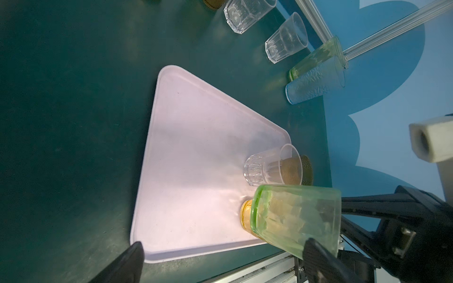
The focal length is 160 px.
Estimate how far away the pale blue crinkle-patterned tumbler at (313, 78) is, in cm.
42.1
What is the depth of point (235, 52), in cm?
36.4
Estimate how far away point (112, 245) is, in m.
0.180
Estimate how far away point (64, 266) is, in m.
0.155
